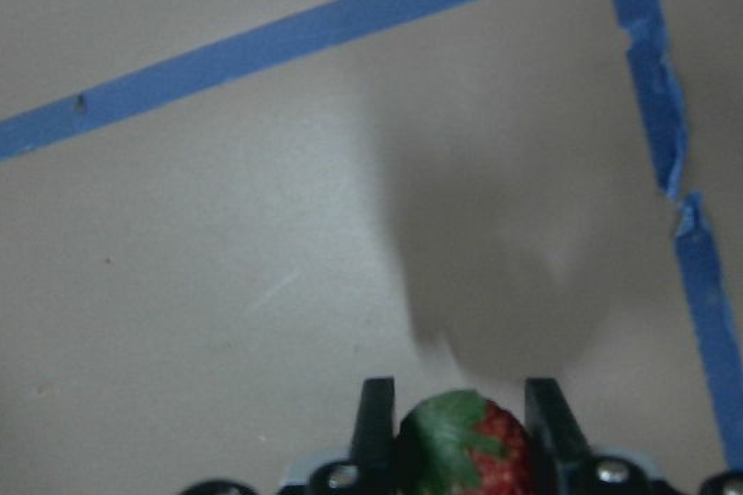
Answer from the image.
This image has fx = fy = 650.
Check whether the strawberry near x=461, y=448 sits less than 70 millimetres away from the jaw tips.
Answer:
Yes
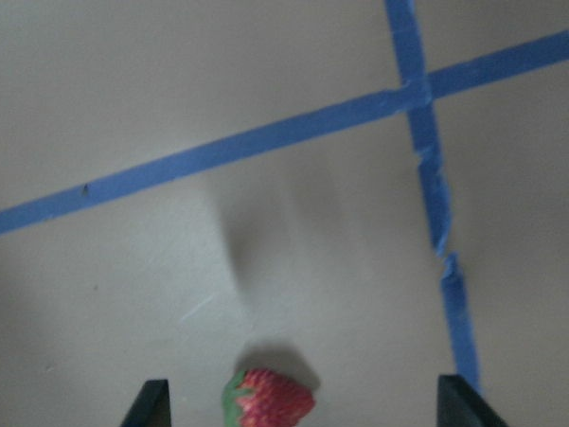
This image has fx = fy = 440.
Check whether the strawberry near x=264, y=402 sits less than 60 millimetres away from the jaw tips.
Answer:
Yes
